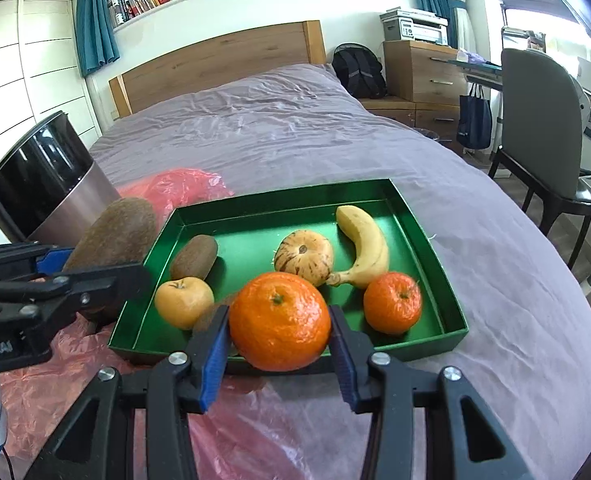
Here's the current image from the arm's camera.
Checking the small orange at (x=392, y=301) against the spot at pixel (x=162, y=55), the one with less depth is the small orange at (x=392, y=301).
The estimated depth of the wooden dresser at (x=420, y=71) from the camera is 112.9cm.
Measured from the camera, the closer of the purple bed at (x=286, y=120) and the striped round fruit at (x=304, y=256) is the striped round fruit.
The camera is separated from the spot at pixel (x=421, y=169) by 36.9cm.
